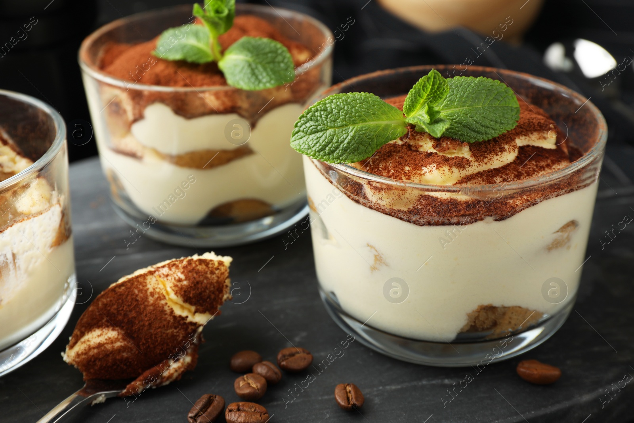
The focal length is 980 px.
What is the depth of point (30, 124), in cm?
32.9
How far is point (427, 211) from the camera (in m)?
0.266
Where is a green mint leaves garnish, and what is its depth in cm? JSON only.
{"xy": [421, 111], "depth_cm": 28.7}
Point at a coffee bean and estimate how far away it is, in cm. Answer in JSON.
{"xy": [538, 372], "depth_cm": 29.2}
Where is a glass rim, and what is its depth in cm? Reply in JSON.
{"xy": [486, 186], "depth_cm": 26.1}
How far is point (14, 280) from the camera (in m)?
0.290
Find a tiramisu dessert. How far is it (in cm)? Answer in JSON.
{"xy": [443, 207], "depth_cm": 26.5}
